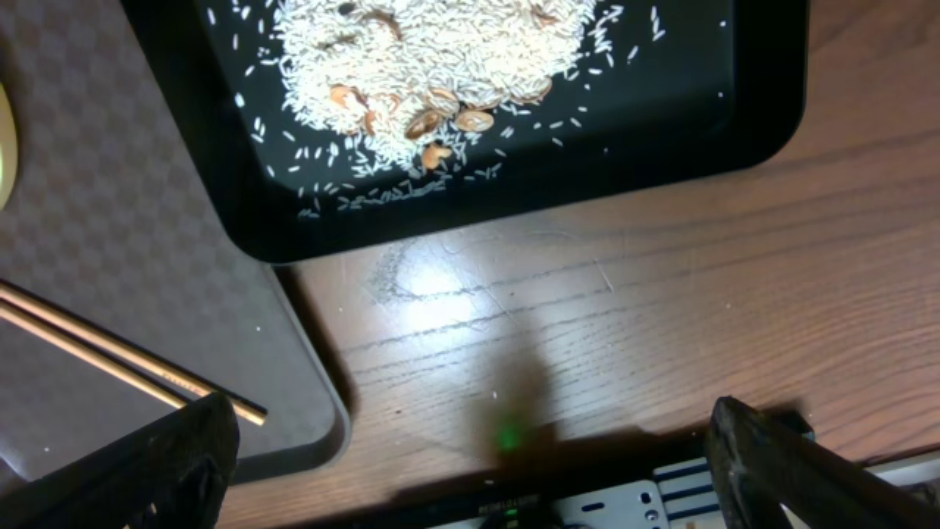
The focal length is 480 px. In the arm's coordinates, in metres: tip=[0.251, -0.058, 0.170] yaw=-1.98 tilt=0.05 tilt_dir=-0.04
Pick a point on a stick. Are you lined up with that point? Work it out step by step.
Stick: at (82, 331)
Spot straight below the gripper: (472, 216)
Offset right in the image ≈ -0.254 m
Offset up in the image ≈ -0.092 m
Image right, in the arm's axes = (cos(yaw), sin(yaw)) = (cos(-1.98), sin(-1.98)) = (-0.398, -0.917)
Image up, in the arm's axes = (-sin(yaw), cos(yaw)) = (0.917, -0.398)
Move = offset right × image right + offset up × image up = -0.254 × (-0.398, -0.917) + (-0.092) × (0.917, -0.398) = (0.017, 0.270) m
Target = tip + move = (0.251, -0.058) + (0.017, 0.270) = (0.268, 0.212) m
Distance to move = √(0.017² + 0.270²) = 0.271 m
Lined up (within 0.02 m)? 0.271 ≥ 0.02, so no
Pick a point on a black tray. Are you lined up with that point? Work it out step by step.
Black tray: at (693, 115)
Spot straight below the gripper: (472, 216)
Offset right in the image ≈ 0.111 m
Offset up in the image ≈ 0.047 m
Image right, in the arm's axes = (cos(yaw), sin(yaw)) = (cos(-1.98), sin(-1.98)) = (-0.398, -0.917)
Image up, in the arm's axes = (-sin(yaw), cos(yaw)) = (0.917, -0.398)
Move = offset right × image right + offset up × image up = 0.111 × (-0.398, -0.917) + 0.047 × (0.917, -0.398) = (-0.001, -0.120) m
Target = tip + move = (0.251, -0.058) + (-0.001, -0.120) = (0.250, -0.178) m
Distance to move = √((-0.001)² + (-0.120)²) = 0.120 m
Lined up (within 0.02 m)? 0.120 ≥ 0.02, so no
